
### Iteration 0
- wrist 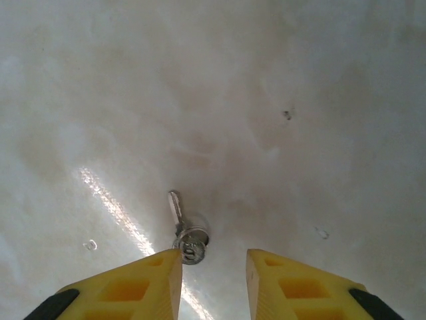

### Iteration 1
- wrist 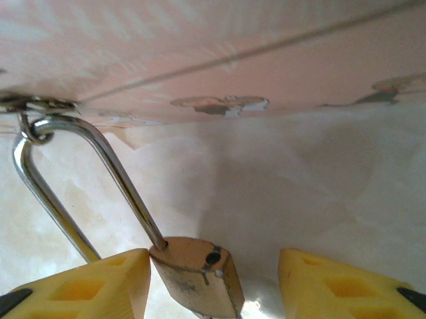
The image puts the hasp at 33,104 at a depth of 5.9 centimetres.
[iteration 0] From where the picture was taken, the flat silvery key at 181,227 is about 11.8 centimetres away.
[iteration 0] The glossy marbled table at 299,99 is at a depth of 11.3 centimetres.

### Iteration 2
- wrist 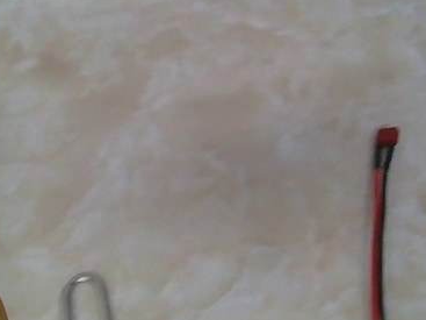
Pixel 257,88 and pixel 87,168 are 12.8 centimetres apart.
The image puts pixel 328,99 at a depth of 31.4 centimetres.
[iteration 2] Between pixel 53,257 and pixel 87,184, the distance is 4.9 centimetres.
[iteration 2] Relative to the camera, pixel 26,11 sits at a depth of 36.3 centimetres.
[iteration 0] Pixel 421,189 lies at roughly 11.9 centimetres from the camera.
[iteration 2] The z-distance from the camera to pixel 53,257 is 27.4 centimetres.
